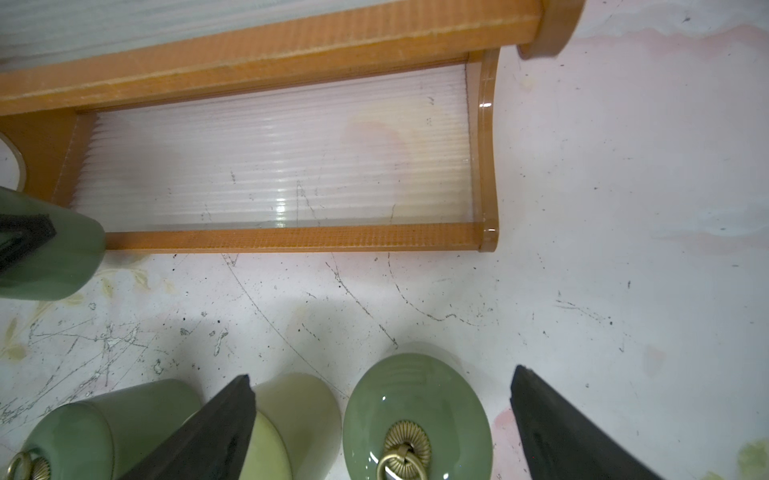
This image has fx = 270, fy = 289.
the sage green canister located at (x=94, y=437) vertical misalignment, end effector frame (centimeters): 9 down
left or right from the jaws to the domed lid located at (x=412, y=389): right
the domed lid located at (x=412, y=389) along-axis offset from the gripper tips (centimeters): 3
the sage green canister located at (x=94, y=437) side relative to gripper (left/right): left
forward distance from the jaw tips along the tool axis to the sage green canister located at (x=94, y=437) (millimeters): 32
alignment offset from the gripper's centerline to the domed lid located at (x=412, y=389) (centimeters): 2 right and 5 down
